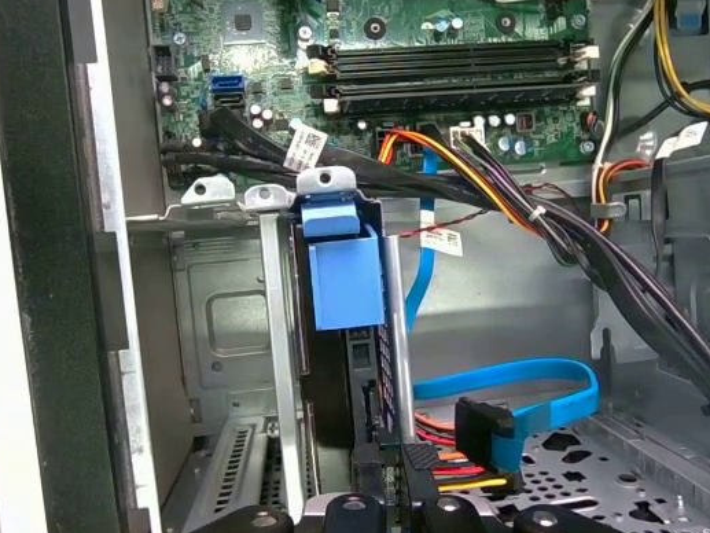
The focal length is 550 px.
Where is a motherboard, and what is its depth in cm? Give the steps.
Location: (355, 32)
Endpoints: (153, 44), (588, 44)
Size in the image = 588 - 153 = 435 px
Physical size ~ 23.7 cm
Distance from the camera = focal length * physical size / size in the image = 550 * 23.7 / 435 = 30.0 cm
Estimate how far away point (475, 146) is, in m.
0.274
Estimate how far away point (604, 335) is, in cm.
28.1
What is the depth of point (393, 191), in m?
0.250
